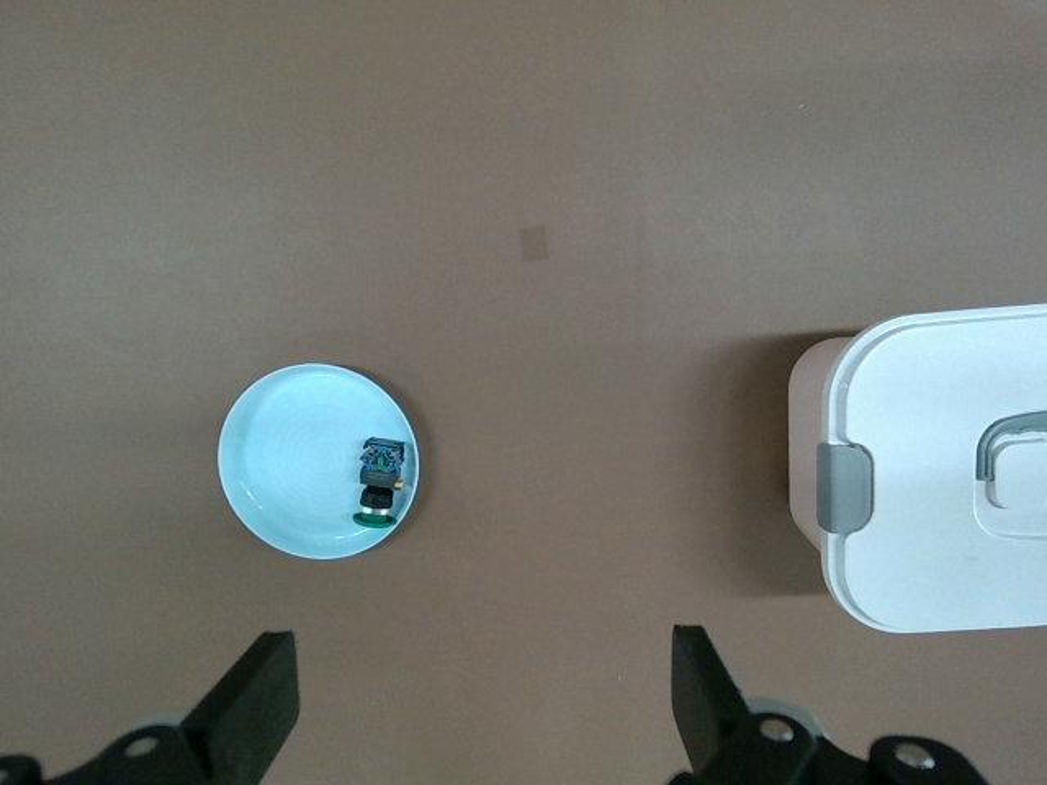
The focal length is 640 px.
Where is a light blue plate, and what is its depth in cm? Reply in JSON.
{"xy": [296, 432], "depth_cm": 59.7}
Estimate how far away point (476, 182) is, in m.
0.57
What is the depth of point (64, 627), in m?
0.62
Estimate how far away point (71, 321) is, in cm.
58.3
